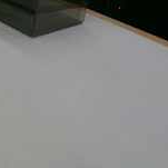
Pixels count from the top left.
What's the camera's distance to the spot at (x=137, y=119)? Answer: About 25 cm
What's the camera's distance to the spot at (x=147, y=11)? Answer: About 191 cm
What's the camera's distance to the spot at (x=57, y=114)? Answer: About 22 cm
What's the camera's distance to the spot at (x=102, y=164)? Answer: About 18 cm
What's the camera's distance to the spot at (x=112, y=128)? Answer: About 22 cm
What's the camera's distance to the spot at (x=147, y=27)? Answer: About 194 cm
